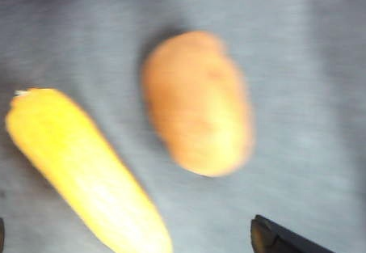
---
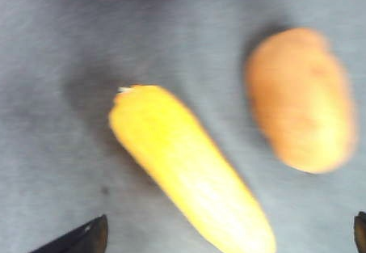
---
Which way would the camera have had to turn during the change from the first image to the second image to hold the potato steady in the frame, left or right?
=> Right.
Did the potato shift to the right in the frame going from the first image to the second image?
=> Yes.
